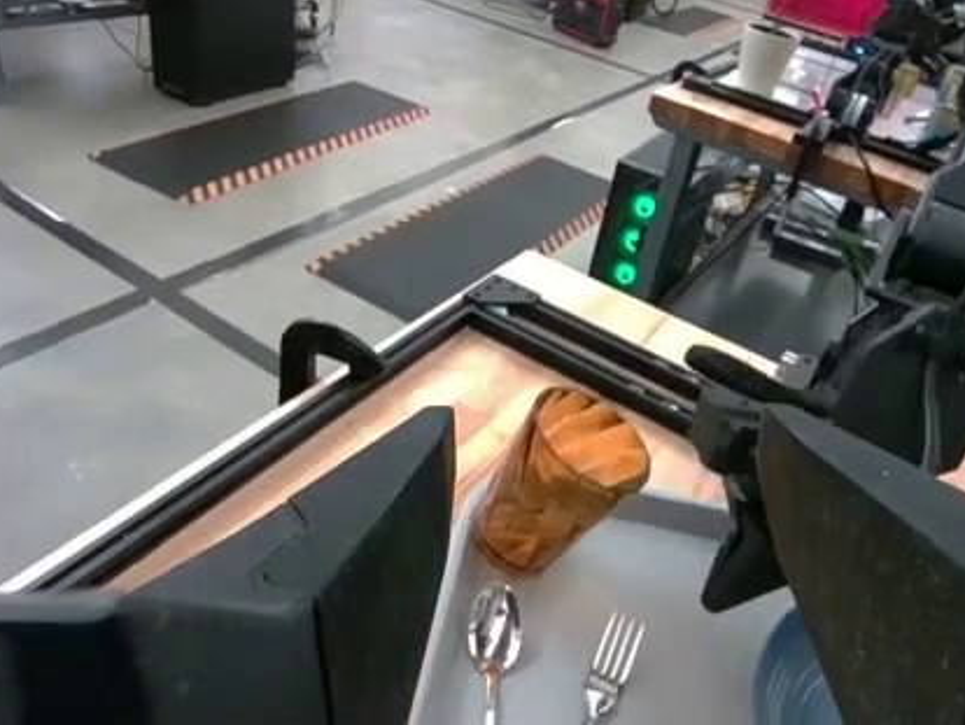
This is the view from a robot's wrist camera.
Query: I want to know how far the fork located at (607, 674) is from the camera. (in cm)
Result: ~48.9 centimeters.
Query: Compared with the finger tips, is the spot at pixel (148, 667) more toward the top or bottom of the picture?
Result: Bottom.
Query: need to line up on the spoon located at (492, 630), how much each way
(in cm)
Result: 4.7 centimeters to the left; 30.7 centimeters down.
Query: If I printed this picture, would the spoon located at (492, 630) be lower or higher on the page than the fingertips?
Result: Lower.
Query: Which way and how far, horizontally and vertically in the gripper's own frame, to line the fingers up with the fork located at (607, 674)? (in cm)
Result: 2.7 centimeters to the right; 33.4 centimeters down.
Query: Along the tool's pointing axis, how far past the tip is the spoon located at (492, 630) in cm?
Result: ~29.2 centimeters.
